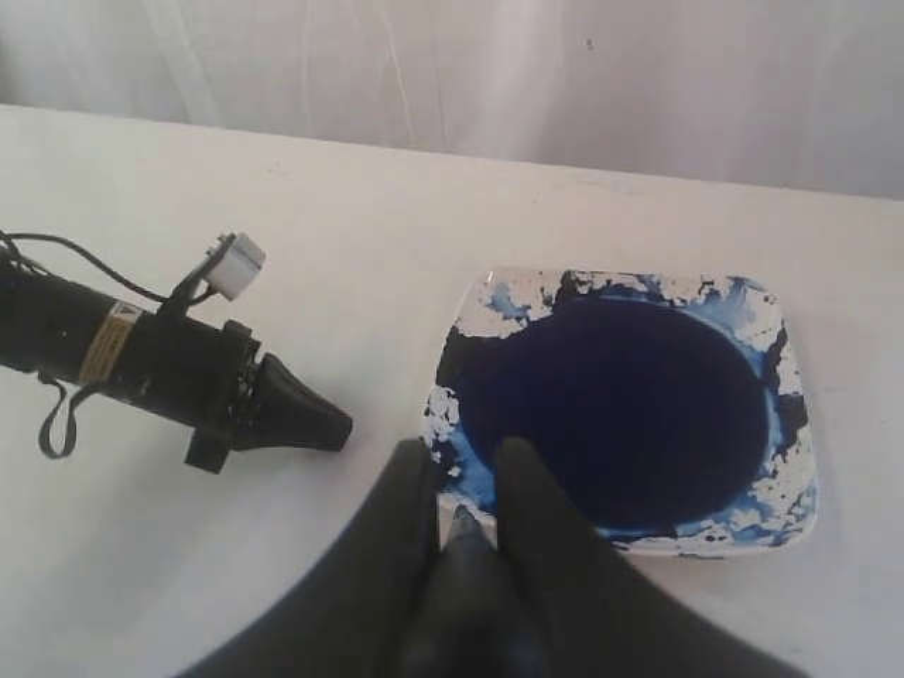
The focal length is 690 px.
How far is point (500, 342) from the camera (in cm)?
52.8
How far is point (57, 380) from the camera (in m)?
0.418
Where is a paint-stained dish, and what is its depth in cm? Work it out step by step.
Location: (654, 391)
Edge pixels: (426, 406), (806, 420)
Size in pixels = sqrt((806 - 426)^2 + (420 - 406)^2) = 380 px
True size ≈ 24.3 cm
Depth = focal length * true size / size in pixels = 690 * 24.3 / 380 = 44.1 cm
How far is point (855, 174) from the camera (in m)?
0.700
